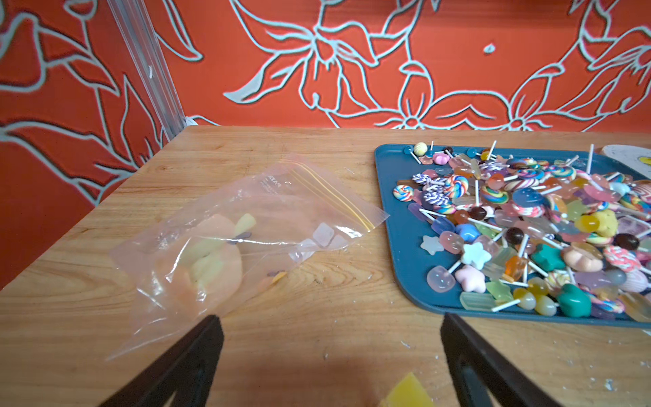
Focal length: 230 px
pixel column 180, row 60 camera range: 42.5 centimetres.
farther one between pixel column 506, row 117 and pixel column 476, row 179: Pixel column 506, row 117.
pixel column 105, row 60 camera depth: 32.9 centimetres.
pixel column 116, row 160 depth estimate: 36.3 centimetres.
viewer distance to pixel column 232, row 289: 20.3 centimetres.
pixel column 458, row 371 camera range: 8.4 centimetres.
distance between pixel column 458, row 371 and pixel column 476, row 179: 22.0 centimetres.
